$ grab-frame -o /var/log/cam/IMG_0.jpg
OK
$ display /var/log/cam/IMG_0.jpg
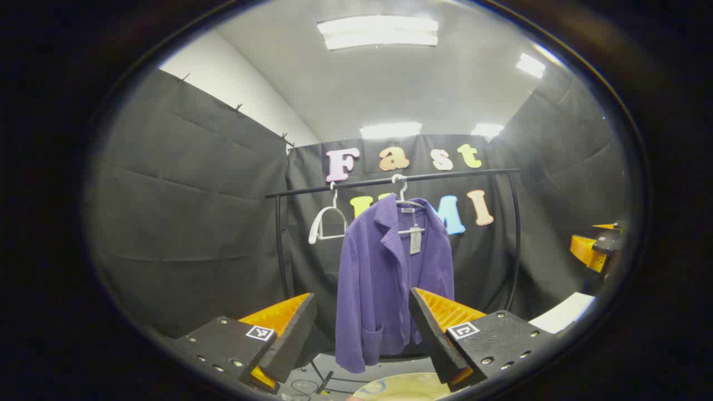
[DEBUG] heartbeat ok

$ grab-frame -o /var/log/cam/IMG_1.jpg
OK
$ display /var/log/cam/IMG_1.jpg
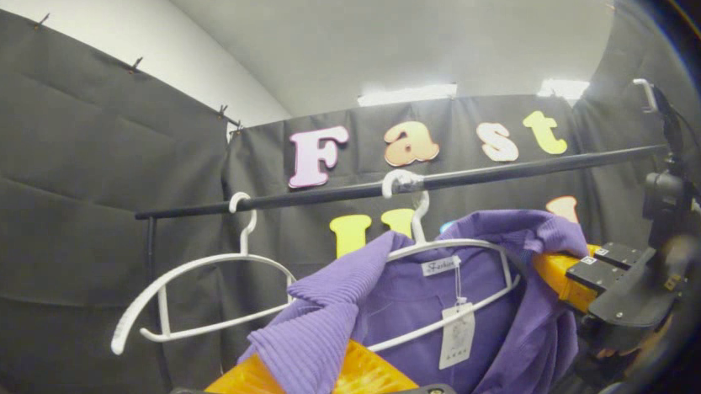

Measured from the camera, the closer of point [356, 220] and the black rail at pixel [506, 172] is the black rail at pixel [506, 172].
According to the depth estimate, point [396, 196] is 1.1 m from the camera.
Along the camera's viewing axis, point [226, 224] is 1.1 m out.
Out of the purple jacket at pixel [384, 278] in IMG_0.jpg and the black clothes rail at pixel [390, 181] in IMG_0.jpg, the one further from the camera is the black clothes rail.
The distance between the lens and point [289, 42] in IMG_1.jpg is 2.0 m.
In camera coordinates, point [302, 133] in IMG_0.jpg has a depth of 2.4 m.
